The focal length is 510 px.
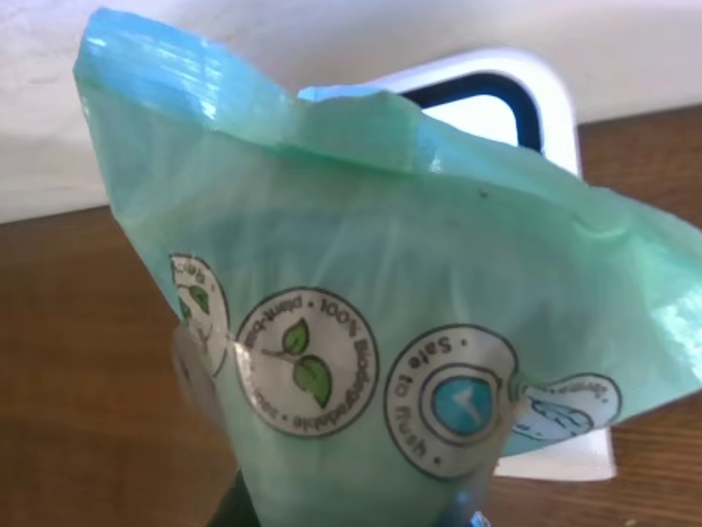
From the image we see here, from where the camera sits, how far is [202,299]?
0.229ft

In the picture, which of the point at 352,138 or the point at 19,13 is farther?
the point at 19,13

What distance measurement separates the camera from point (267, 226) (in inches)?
2.75

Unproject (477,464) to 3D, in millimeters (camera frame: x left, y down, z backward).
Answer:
(-16, 25, -64)

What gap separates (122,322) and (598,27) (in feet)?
0.970

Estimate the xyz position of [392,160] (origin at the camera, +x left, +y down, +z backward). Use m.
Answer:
(-0.006, -0.015, -0.076)

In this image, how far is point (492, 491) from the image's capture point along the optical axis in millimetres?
192

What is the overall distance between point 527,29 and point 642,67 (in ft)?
0.166

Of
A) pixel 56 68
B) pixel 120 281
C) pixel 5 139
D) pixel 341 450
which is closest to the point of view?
pixel 341 450

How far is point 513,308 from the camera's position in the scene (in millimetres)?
68

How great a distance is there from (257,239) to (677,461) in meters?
0.170

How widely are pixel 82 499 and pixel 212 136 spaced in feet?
0.965

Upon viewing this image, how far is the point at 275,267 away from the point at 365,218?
14mm

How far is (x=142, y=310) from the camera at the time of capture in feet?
1.033

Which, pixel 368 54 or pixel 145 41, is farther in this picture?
pixel 368 54

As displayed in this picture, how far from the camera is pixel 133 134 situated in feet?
0.248

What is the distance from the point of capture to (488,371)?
6.5 centimetres

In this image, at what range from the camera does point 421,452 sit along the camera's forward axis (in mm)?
62

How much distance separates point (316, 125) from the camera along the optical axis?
0.250 feet

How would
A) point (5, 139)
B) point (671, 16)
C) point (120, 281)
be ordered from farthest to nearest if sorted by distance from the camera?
point (120, 281) → point (5, 139) → point (671, 16)

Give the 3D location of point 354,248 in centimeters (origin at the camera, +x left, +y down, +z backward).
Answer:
(0.0, -0.2, -6.7)

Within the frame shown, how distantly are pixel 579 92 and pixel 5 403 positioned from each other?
1.318ft

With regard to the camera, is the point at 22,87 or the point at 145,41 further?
the point at 22,87
